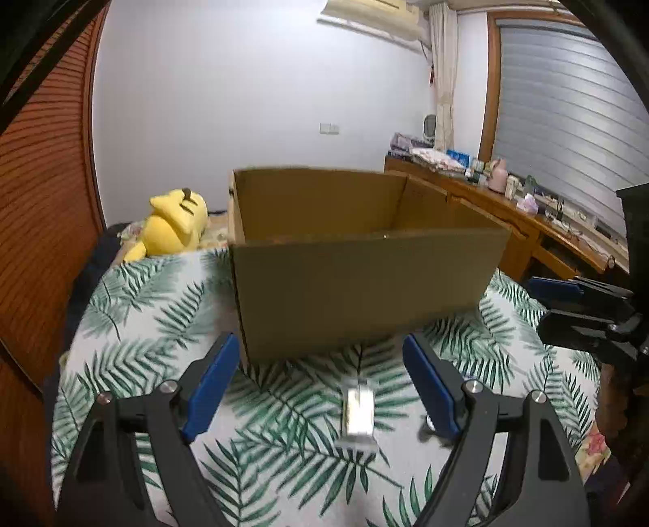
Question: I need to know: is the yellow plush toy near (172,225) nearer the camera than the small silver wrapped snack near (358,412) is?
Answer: Nope.

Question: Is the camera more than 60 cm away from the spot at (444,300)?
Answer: Nope.

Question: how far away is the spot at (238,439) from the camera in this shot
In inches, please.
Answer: 5.7

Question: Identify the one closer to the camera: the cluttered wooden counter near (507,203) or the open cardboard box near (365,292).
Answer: open cardboard box

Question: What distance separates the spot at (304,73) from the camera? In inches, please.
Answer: 59.1

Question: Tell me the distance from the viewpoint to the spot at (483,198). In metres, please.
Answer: 1.283

